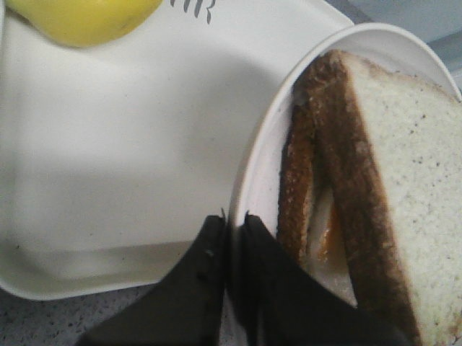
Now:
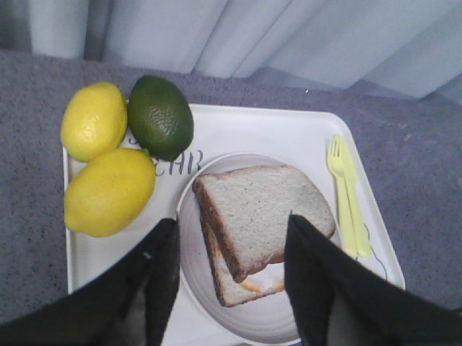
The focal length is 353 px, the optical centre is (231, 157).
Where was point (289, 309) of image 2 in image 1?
hidden
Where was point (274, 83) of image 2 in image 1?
out of view
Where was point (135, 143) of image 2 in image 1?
out of view
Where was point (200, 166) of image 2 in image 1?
[213, 15]
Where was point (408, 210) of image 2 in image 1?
hidden
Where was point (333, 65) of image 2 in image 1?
out of view
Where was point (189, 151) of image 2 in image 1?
out of view
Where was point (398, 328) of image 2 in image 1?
on the gripper
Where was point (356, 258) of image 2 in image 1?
hidden
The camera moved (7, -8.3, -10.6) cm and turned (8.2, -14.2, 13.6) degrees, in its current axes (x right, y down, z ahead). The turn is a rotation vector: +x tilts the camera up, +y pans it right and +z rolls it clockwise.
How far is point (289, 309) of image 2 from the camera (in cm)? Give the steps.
Match in image 1: hidden, so can't triangulate
Estimated depth: about 36.8 cm
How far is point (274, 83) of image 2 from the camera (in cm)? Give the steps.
Match in image 1: out of view, so can't triangulate
Estimated depth: about 52.9 cm
